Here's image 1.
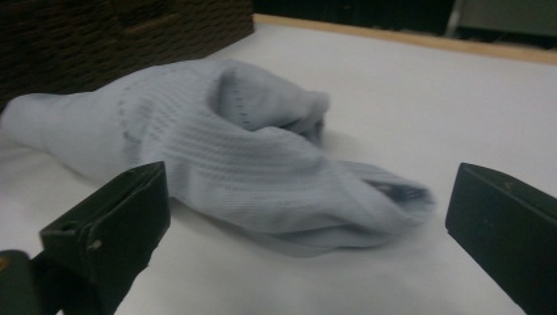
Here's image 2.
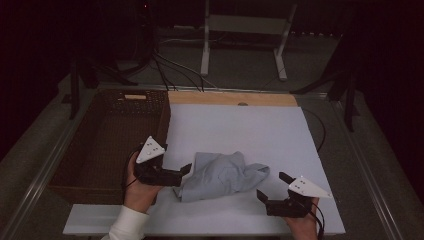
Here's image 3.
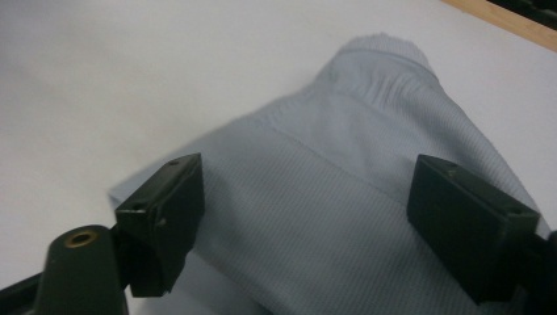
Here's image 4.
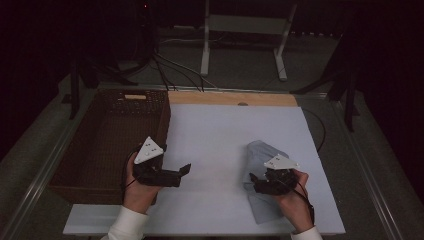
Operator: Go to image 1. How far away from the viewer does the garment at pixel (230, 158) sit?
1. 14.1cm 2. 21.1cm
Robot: 1. 14.1cm
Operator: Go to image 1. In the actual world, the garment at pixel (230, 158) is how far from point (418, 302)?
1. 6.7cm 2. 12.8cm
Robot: 2. 12.8cm
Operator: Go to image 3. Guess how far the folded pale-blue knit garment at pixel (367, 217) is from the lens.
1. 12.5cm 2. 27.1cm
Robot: 1. 12.5cm
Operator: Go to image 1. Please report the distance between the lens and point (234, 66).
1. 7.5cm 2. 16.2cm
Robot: 2. 16.2cm
